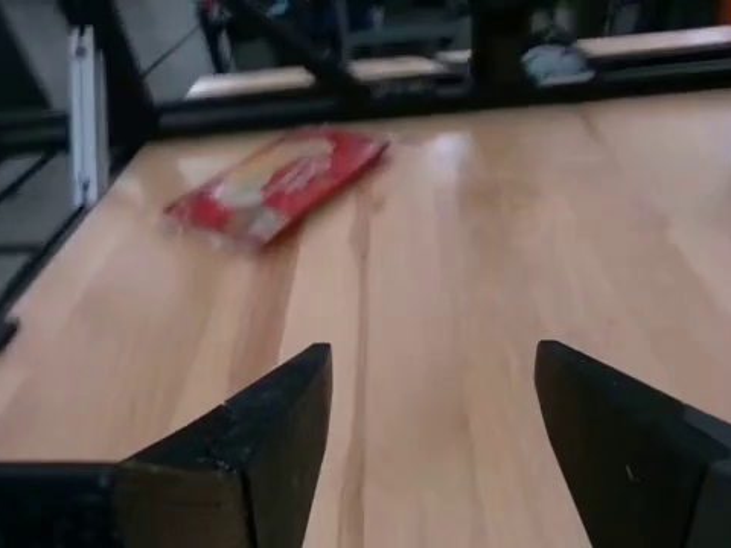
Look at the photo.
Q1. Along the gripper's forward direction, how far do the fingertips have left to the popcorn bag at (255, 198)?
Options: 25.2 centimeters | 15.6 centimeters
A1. 25.2 centimeters

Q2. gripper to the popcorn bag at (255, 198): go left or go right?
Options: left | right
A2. left

